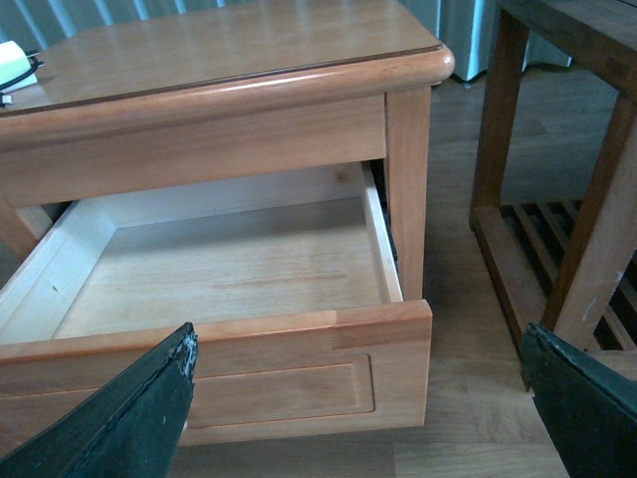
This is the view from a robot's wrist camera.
How far forward is the drawer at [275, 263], measured from the fingertips along where the gripper points, in inches?
Answer:
11.8 inches
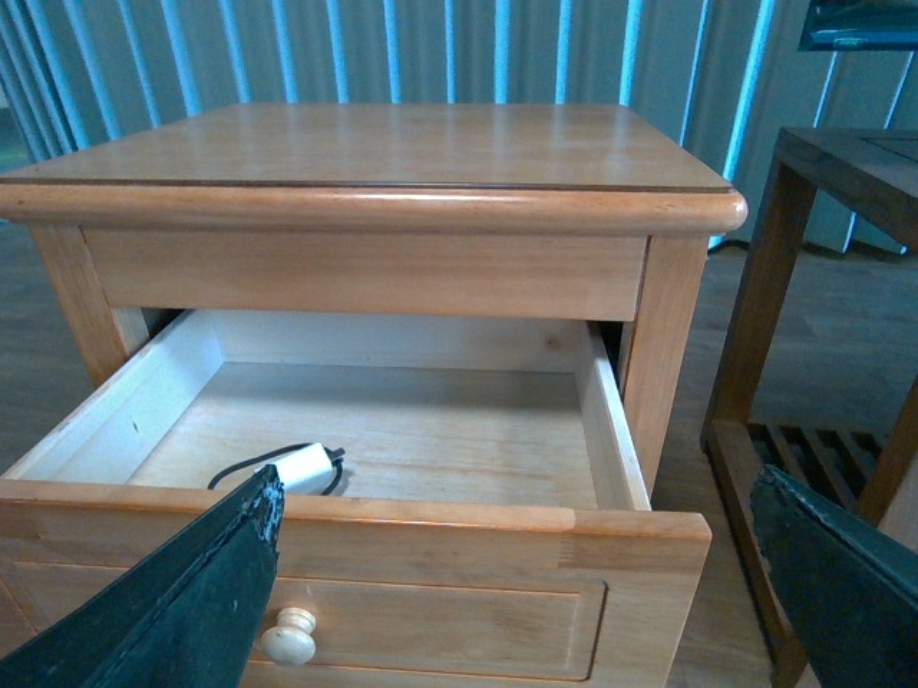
How far forward is the drawer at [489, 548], measured from the fingertips along where the gripper points, in inches?
Answer:
3.8 inches
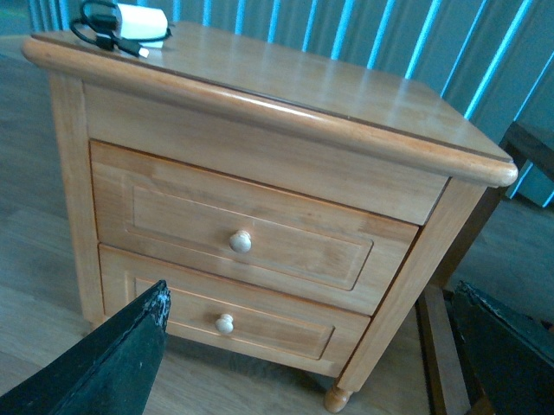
How far forward is the round knob at [239, 242], measured from the fingertips along where the gripper points, in inches?
Answer:
9.7 inches
